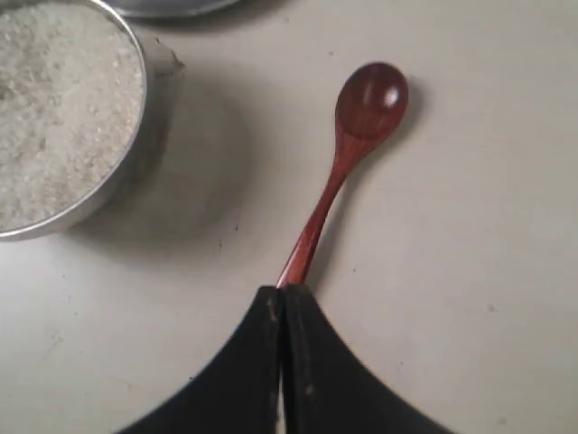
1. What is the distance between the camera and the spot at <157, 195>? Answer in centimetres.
approx. 27.0cm
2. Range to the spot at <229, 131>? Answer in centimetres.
approx. 27.8cm
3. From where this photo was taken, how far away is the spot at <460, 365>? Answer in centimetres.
approx. 23.4cm
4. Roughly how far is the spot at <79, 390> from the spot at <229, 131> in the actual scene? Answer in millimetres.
approx. 168mm
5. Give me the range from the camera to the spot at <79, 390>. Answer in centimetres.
approx. 24.5cm
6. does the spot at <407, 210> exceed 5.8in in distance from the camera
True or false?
true
